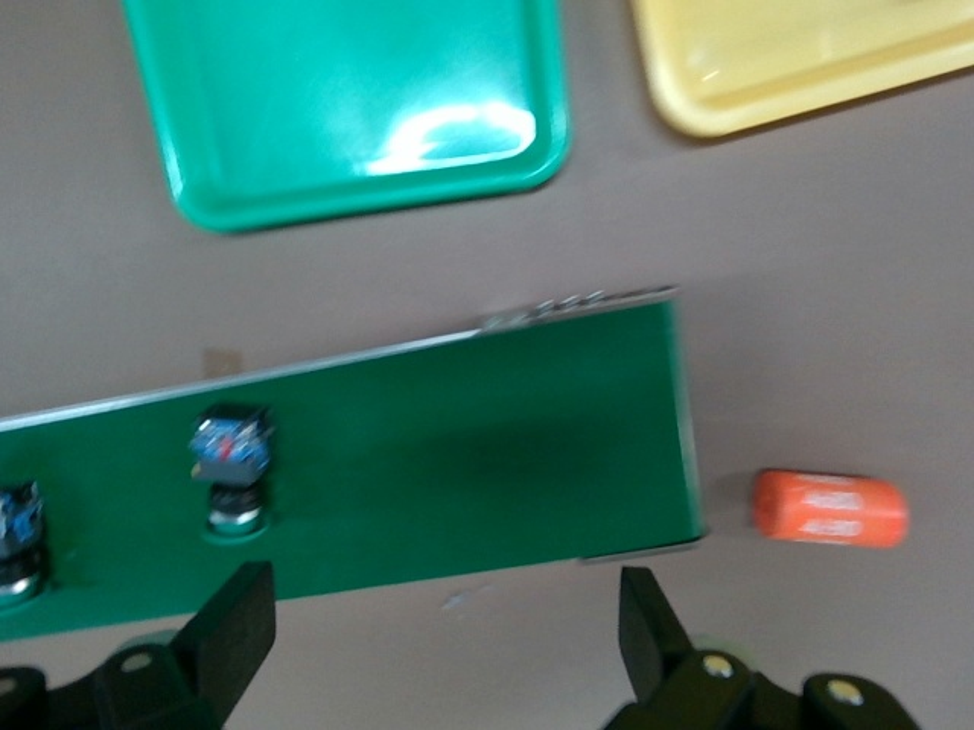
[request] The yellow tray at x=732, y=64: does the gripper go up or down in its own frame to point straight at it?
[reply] up
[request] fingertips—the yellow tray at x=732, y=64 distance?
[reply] 34.9 cm
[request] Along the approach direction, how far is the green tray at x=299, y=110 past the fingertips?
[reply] 23.9 cm
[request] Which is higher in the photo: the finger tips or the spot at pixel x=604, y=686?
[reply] the finger tips
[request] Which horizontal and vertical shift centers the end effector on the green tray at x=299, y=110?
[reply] left: 11.1 cm and up: 20.0 cm
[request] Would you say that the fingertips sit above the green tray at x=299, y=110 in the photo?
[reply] no
